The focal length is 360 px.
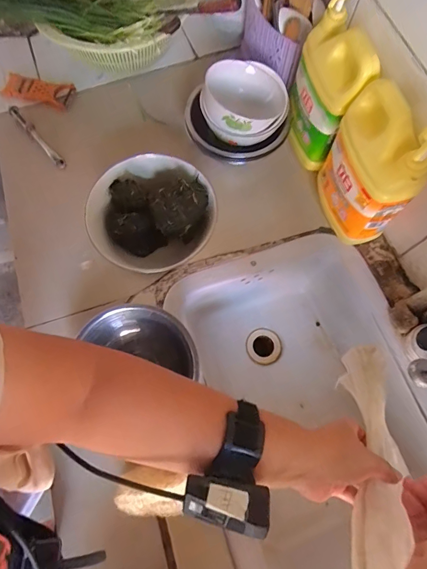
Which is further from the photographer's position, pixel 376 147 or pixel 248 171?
pixel 248 171

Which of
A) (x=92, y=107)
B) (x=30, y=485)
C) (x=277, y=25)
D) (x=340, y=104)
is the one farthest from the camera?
(x=92, y=107)

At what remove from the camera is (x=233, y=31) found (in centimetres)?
72.0

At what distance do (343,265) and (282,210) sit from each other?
157 mm

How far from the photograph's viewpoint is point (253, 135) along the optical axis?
580 mm

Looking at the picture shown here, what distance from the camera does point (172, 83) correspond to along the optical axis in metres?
0.73

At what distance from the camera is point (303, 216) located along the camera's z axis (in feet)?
2.22

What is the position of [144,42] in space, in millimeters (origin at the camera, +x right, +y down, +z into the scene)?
(-119, -418, 594)

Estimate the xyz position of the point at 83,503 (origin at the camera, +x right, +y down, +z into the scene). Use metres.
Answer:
(-0.181, 0.303, 0.497)

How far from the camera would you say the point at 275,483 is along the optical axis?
1.085 ft

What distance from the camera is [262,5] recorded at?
590 mm

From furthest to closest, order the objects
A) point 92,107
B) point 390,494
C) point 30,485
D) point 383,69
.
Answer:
point 92,107, point 383,69, point 390,494, point 30,485

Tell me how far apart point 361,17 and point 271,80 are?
143 mm

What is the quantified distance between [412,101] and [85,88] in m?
0.59

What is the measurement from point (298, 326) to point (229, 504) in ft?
1.53

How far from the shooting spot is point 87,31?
0.61m

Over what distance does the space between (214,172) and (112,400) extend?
0.48 meters

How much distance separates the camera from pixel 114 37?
59.3 cm

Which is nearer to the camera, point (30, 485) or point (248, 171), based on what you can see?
point (30, 485)

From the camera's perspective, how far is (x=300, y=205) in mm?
672

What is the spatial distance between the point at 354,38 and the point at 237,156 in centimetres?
22.4

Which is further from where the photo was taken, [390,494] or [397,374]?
[397,374]

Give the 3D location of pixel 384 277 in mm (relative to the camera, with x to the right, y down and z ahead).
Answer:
(274, -12, 590)
